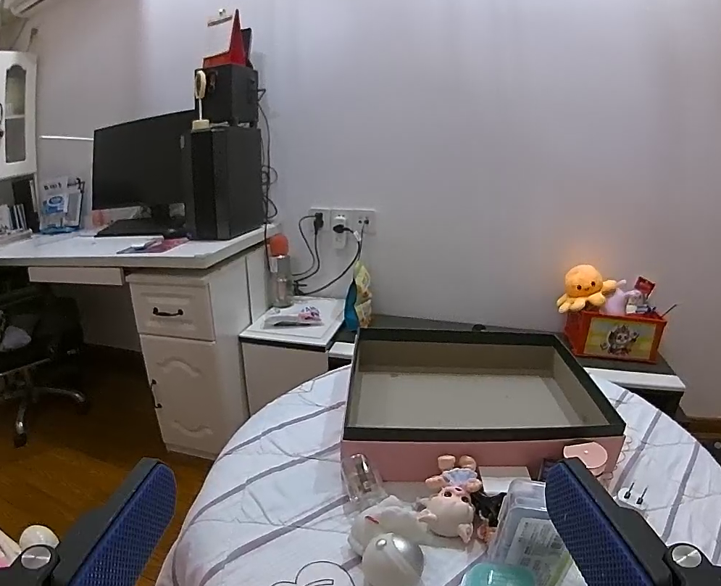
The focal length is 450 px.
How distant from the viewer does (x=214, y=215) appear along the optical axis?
1366 mm

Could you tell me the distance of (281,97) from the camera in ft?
5.048

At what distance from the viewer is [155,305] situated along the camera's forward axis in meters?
1.257

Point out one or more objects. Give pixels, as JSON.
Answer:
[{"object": "clear plastic box", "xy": [526, 533]}]

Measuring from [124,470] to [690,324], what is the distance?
220.4 cm

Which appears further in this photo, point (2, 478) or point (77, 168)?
point (77, 168)

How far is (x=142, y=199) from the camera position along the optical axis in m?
1.599

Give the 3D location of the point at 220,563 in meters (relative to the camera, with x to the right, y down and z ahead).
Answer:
(-0.108, 0.204, 0.284)

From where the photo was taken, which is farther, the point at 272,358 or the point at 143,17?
the point at 143,17

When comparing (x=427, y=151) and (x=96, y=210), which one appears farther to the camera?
(x=96, y=210)

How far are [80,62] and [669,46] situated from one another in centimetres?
253.5

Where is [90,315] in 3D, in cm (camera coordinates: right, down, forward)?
(-141.2, 8.9, 204.2)

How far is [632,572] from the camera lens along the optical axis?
0.193 ft

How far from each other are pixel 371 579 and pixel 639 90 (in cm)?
167.4

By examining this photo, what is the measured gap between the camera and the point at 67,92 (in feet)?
5.666

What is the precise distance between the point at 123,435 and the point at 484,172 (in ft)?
5.458

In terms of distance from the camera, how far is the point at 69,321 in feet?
5.318

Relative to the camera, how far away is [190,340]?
1.276m
